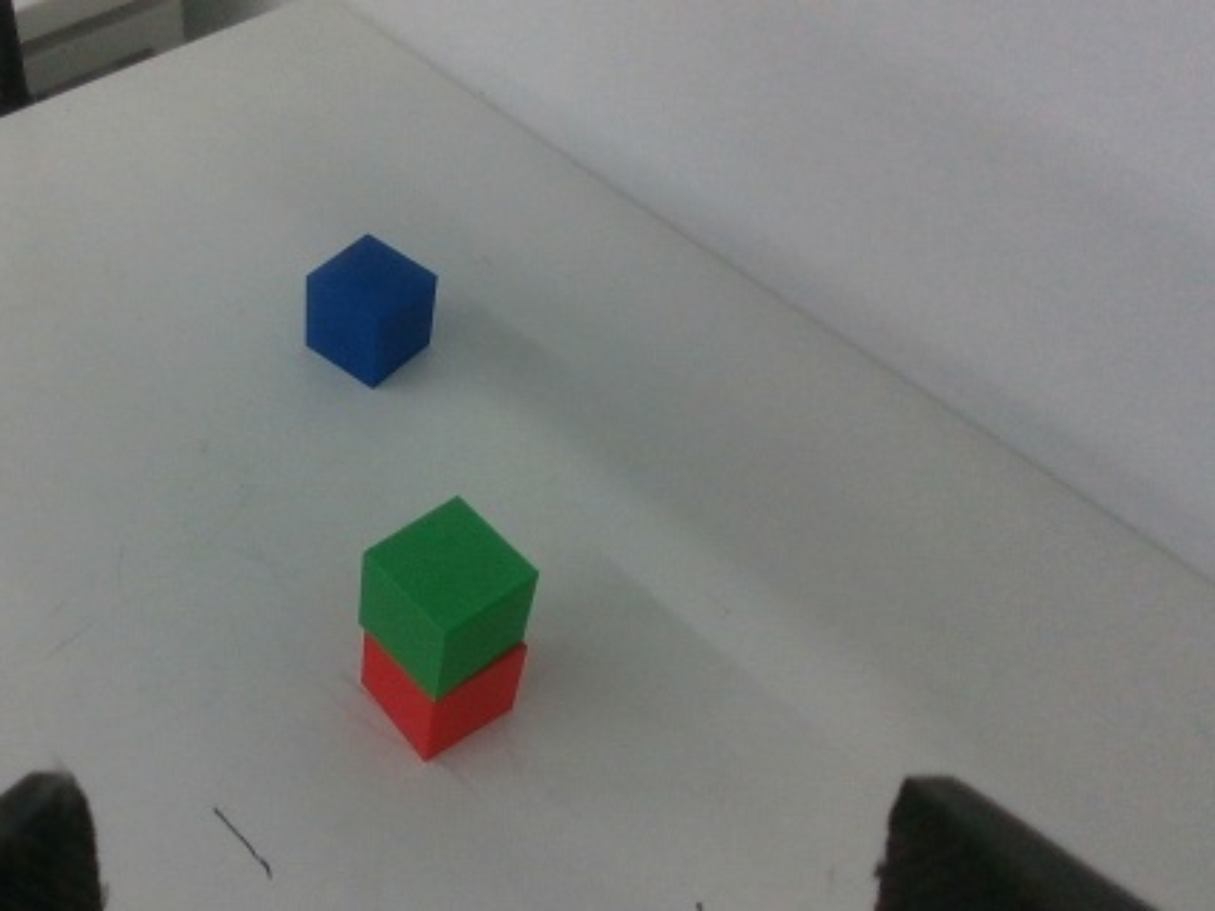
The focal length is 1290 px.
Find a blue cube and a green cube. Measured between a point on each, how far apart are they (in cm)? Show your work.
Blue cube: at (365, 287), depth ≈ 65.9 cm
Green cube: at (448, 582), depth ≈ 49.8 cm
Gap across the image ≈ 14.7 cm
Depth gap = 65.9 − 49.8 = 16.1 cm
Straight-line distance = √(gap across the image² + depth gap²) = √(14.7² + 16.1²) = 21.8 cm
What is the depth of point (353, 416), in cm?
67.3
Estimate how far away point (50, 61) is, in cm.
91.1
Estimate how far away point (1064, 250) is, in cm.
64.8
